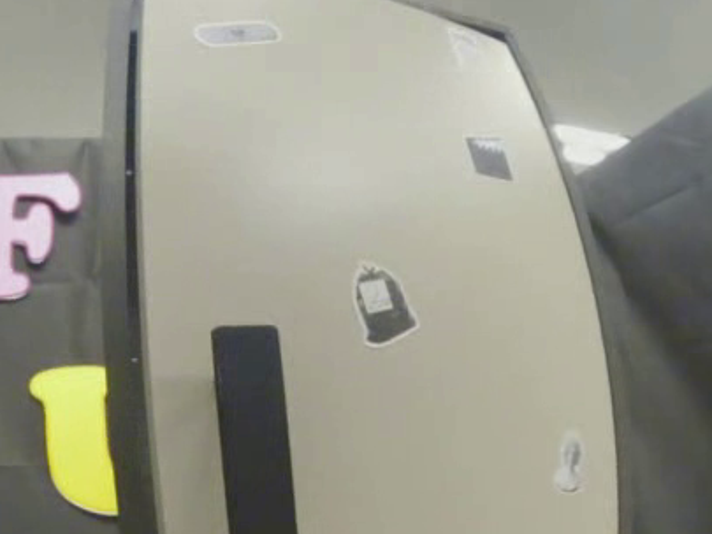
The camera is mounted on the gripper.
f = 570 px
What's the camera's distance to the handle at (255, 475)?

About 23.7 cm

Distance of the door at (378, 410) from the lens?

About 28.4 cm

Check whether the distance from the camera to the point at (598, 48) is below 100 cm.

No

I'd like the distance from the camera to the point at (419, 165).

About 35.9 cm

